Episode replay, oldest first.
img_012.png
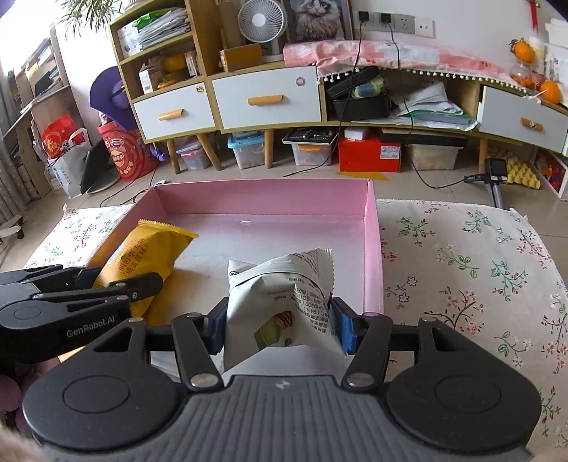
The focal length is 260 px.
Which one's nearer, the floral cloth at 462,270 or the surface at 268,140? In the comparison between the floral cloth at 462,270 and the surface at 268,140, the closer to the camera is the floral cloth at 462,270.
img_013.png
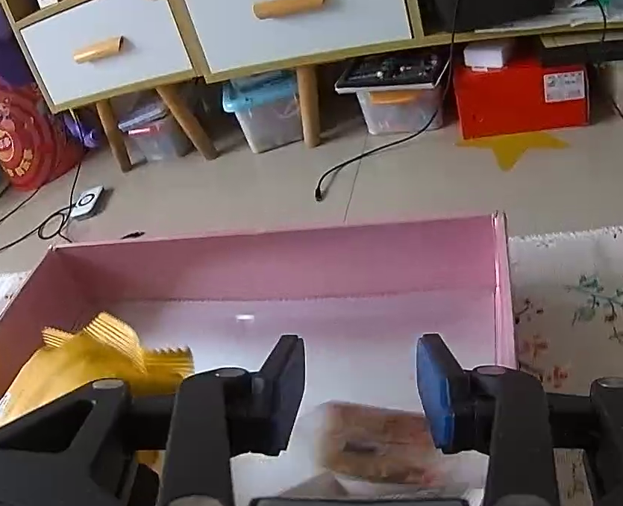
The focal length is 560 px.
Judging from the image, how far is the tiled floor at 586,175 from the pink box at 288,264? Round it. The Euclidean distance from the tiled floor at 586,175 to the pink box at 288,264 measures 67cm.
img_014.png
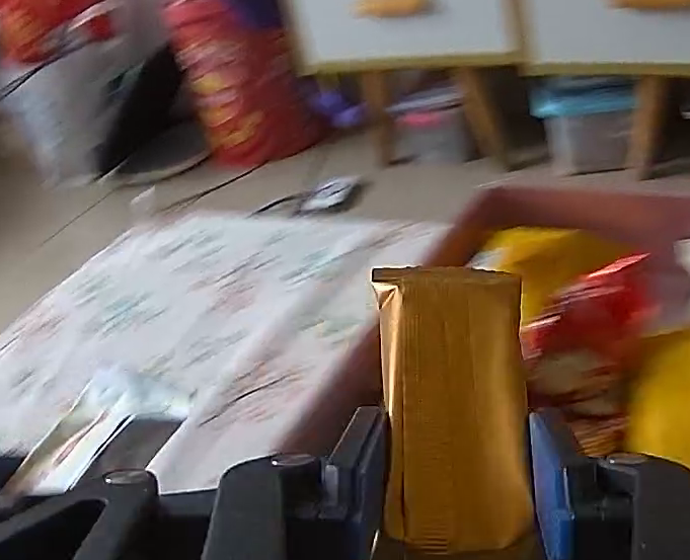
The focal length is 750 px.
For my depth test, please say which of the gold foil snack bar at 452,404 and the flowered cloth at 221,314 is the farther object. Of the pair the gold foil snack bar at 452,404 and the flowered cloth at 221,314, the one farther out is the flowered cloth.
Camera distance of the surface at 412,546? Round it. The camera sees the surface at 412,546 at a depth of 12cm.
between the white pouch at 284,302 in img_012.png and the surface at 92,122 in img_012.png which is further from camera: When the white pouch at 284,302 in img_012.png and the surface at 92,122 in img_012.png are compared by camera distance, the farther is the surface at 92,122 in img_012.png.
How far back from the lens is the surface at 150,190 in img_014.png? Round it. The picture puts the surface at 150,190 in img_014.png at a depth of 152cm.
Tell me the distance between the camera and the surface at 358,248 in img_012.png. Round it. Seen from the camera, the surface at 358,248 in img_012.png lies at a depth of 23cm.
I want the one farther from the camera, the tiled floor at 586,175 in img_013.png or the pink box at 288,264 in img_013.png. From the camera's viewpoint, the farther of the tiled floor at 586,175 in img_013.png and the pink box at 288,264 in img_013.png is the tiled floor.
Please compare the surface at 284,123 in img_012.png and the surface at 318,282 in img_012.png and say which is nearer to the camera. Between the surface at 284,123 in img_012.png and the surface at 318,282 in img_012.png, the lens is nearest to the surface at 318,282 in img_012.png.
